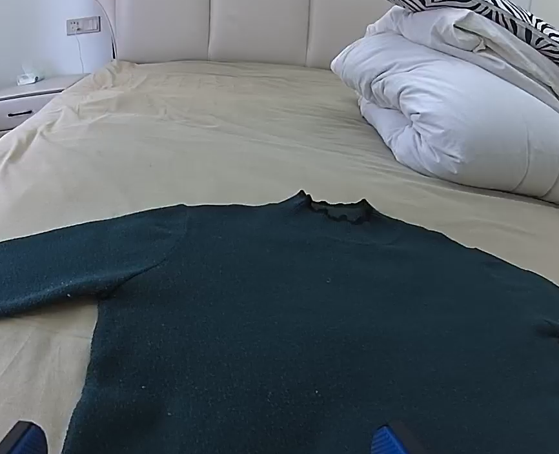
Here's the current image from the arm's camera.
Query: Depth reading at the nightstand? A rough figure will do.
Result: The camera is 141 centimetres from the nightstand.
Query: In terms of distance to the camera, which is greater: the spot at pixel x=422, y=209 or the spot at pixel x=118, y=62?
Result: I think the spot at pixel x=118, y=62.
